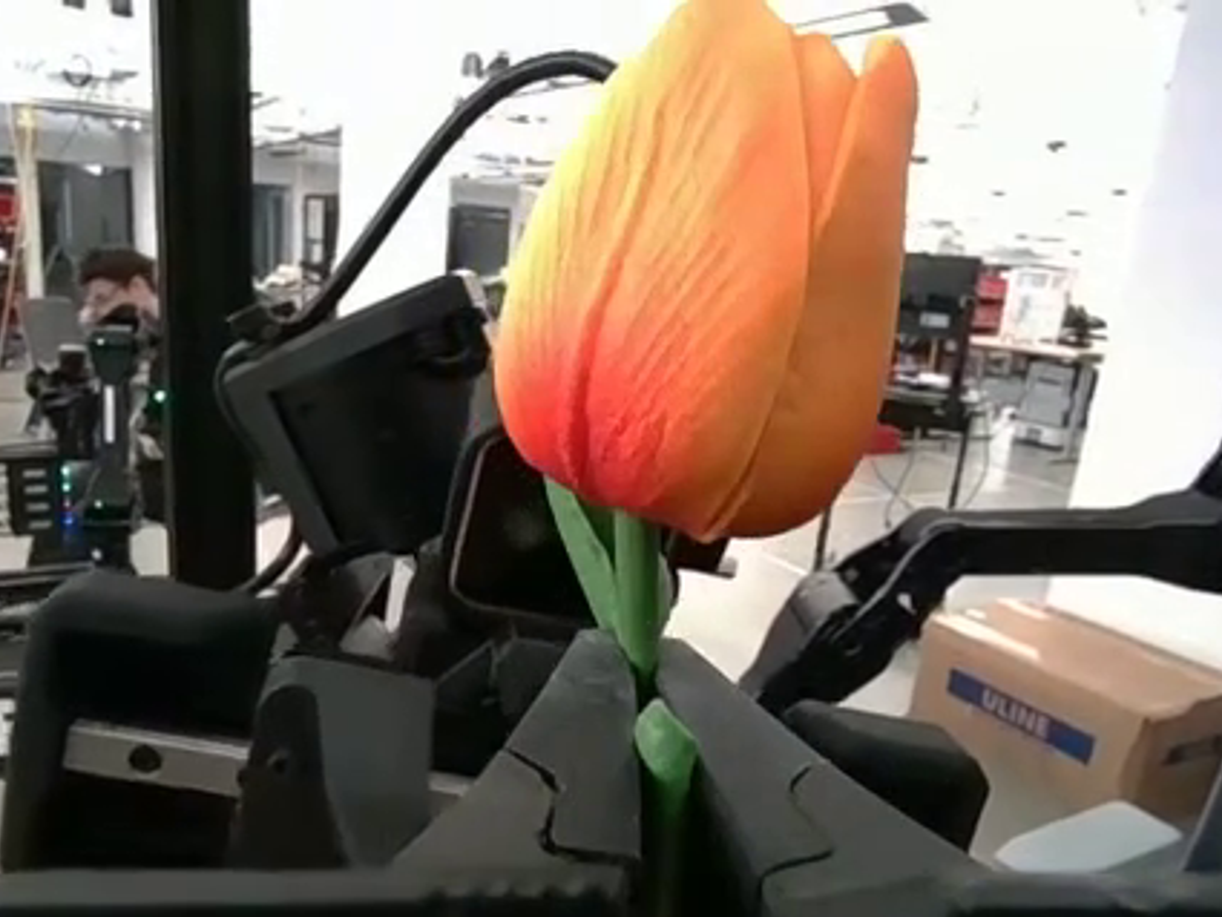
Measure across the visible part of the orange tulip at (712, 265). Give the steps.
True span ~ 3.5 cm
Edge pixels: (530, 218), (894, 313)
Span in the image = sqrt((894 - 530)**2 + (313 - 218)**2) = 376 px
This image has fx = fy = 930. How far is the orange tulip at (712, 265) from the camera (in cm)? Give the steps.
Distance from the camera = focal length * true span / span in the image = 930 * 3.5 / 376 = 8.7 cm
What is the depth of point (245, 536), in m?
0.45
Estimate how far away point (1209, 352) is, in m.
2.64
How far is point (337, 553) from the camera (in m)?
0.26
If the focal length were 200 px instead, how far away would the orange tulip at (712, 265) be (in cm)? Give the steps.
Distance from the camera = focal length * true span / span in the image = 200 * 3.5 / 376 = 1.9 cm
